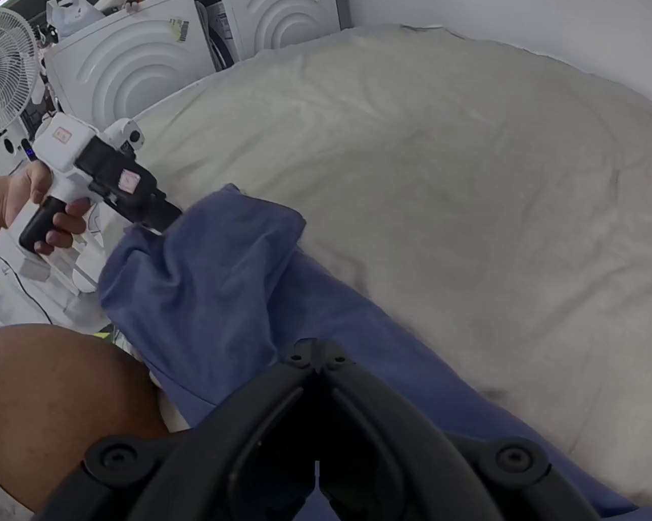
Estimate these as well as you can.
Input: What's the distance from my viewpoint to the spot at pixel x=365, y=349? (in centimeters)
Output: The camera is 16.8 centimeters from the spot at pixel x=365, y=349.
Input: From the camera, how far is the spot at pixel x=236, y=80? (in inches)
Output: Depth: 24.0 inches.
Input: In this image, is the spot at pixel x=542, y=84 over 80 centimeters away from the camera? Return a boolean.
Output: False
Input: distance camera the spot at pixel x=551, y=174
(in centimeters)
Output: Roughly 23.7 centimeters from the viewpoint.
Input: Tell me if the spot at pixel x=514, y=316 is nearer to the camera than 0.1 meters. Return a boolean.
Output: False
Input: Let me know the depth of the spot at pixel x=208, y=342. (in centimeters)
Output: I'd say 18.1 centimeters.
